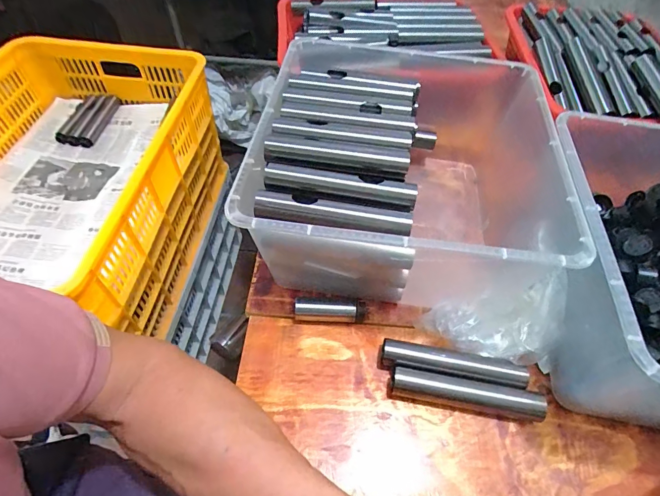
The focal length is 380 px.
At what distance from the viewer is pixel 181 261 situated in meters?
0.831

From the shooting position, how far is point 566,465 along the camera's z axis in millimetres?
344

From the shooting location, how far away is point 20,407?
0.804 feet

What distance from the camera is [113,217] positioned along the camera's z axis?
0.526m

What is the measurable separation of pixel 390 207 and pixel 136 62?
29.77 inches

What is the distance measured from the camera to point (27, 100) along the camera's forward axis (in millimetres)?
790

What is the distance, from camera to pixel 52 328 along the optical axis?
26.2 centimetres

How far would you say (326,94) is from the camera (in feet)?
1.392

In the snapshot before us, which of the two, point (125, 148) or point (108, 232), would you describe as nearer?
point (108, 232)

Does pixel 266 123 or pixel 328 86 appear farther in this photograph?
pixel 328 86

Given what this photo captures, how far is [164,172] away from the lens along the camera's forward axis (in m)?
0.677

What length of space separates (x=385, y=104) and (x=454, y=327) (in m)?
0.245

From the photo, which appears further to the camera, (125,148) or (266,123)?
(125,148)

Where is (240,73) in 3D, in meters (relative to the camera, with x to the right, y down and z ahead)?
(-0.307, -0.599, 1.321)

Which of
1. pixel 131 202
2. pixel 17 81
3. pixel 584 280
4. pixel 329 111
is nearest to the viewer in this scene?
pixel 584 280

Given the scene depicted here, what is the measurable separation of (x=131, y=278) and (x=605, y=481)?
2.139 ft

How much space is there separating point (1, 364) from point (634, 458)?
1.654 feet

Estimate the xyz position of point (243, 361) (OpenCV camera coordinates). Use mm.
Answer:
(-87, 114, 386)

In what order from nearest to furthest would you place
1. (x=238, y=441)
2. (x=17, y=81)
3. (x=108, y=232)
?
1. (x=238, y=441)
2. (x=108, y=232)
3. (x=17, y=81)

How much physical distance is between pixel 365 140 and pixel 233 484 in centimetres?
31.6

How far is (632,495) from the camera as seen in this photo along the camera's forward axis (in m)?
0.332

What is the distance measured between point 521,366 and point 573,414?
0.067m

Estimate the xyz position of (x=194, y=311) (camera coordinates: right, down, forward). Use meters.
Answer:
(-0.319, 0.151, 0.909)
